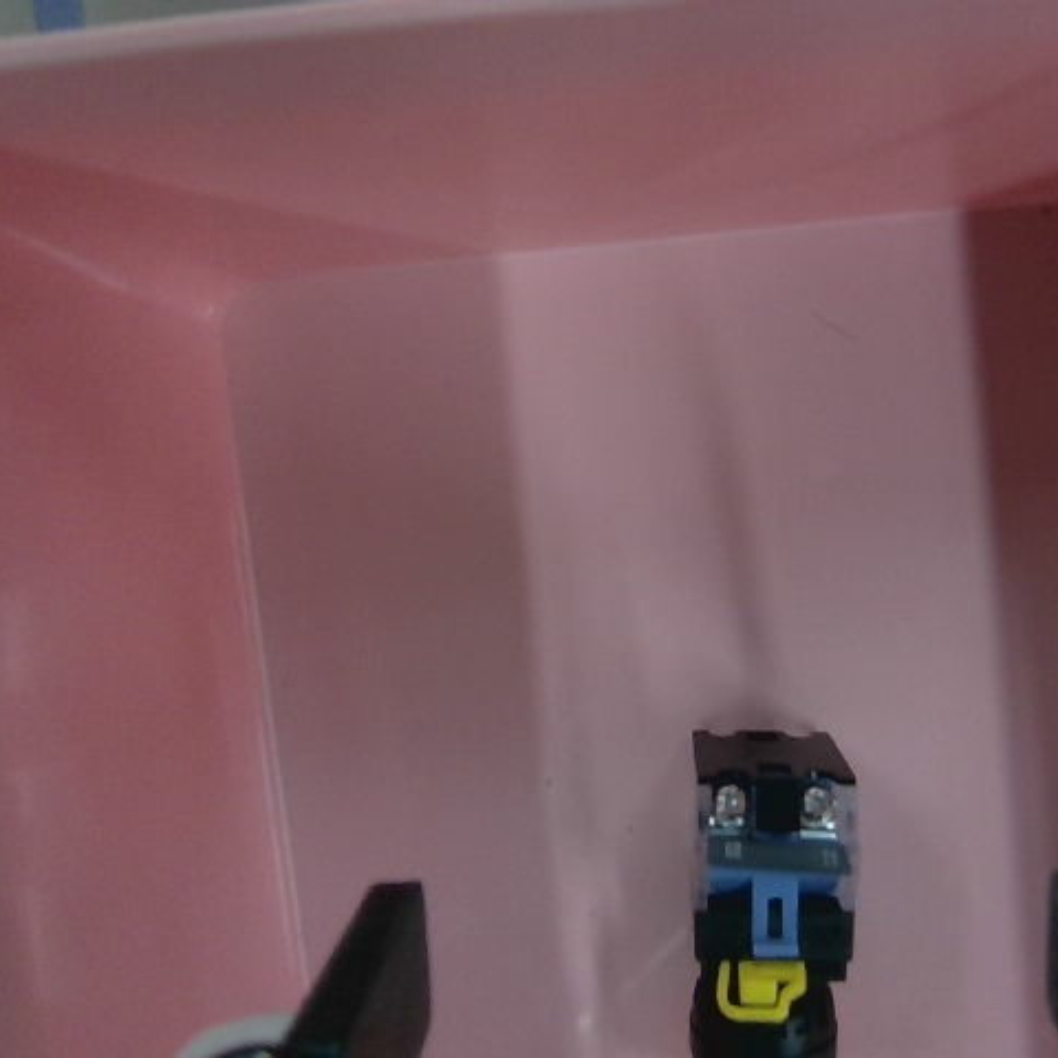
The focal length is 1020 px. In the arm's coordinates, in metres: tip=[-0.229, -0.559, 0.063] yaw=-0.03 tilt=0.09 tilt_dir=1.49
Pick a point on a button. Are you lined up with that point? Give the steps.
Button: at (772, 882)
Where the gripper would land: (722, 849)
Error right in the image ≈ 0.008 m
Error up in the image ≈ -0.007 m
Image right, in the arm's axes = (cos(yaw), sin(yaw)) = (cos(-0.03), sin(-0.03)) = (1.000, -0.030)
Image up, in the arm's axes = (-sin(yaw), cos(yaw)) = (0.030, 1.000)
Move = error right × image right + error up × image up = 0.008 × (1.000, -0.030) + (-0.007) × (0.030, 1.000) = (0.008, -0.007) m
Target = tip + move = (-0.229, -0.559) + (0.008, -0.007) = (-0.221, -0.566) m
Length of the move = √(0.008² + (-0.007)²) = 0.011 m
Lined up (within 0.02 m)? 0.011 < 0.02, so yes
